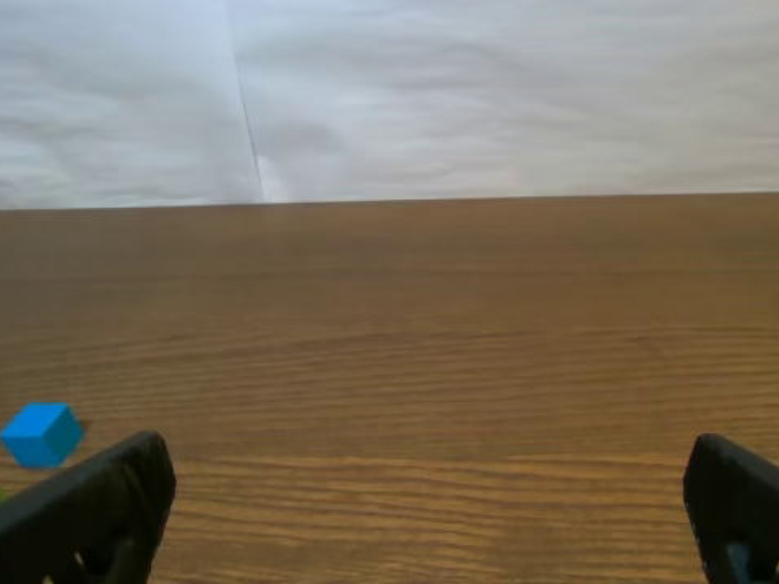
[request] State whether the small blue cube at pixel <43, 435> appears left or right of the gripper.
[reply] left
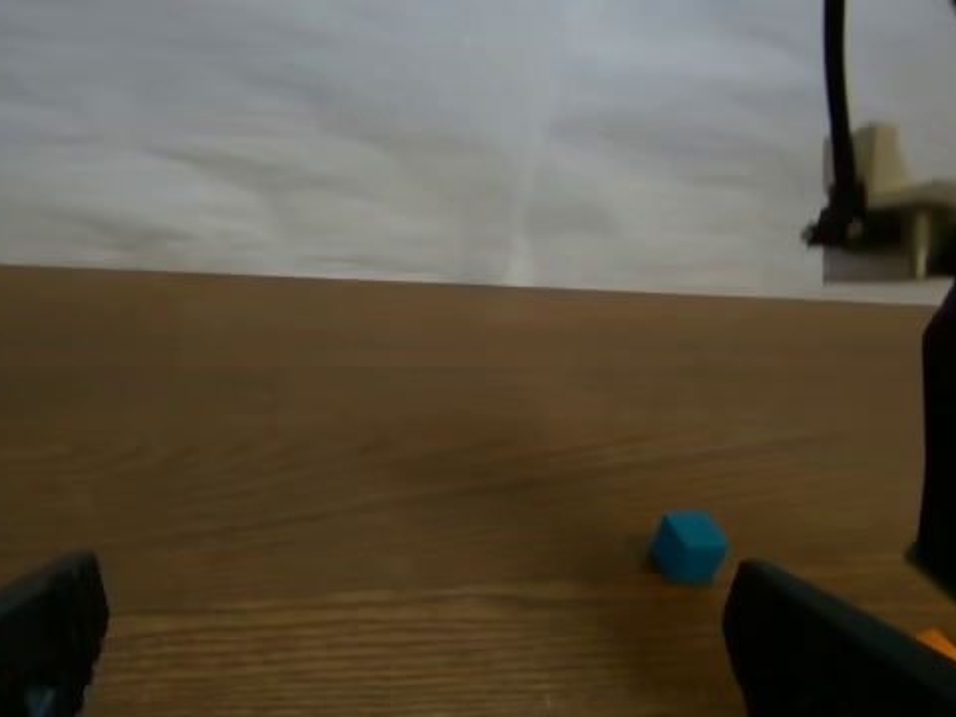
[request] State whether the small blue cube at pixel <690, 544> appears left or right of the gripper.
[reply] right
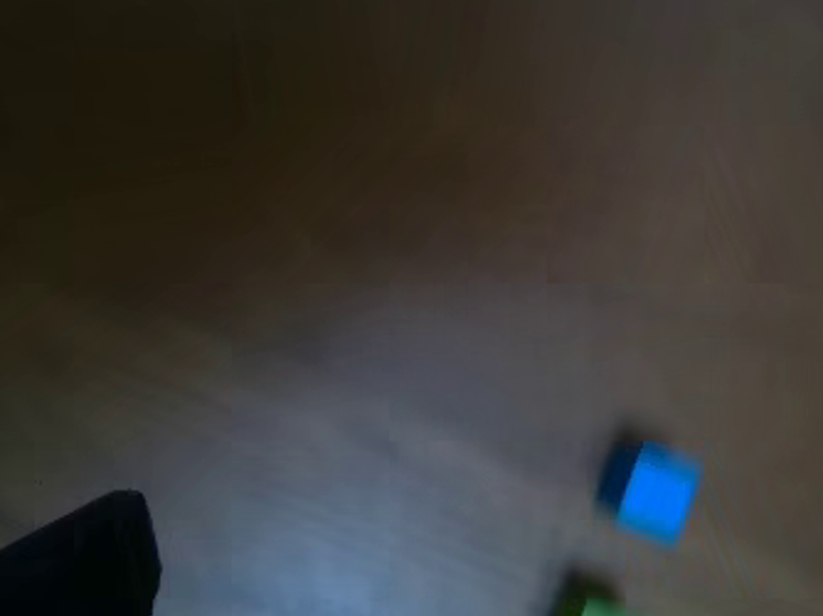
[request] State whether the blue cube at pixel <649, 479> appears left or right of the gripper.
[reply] right
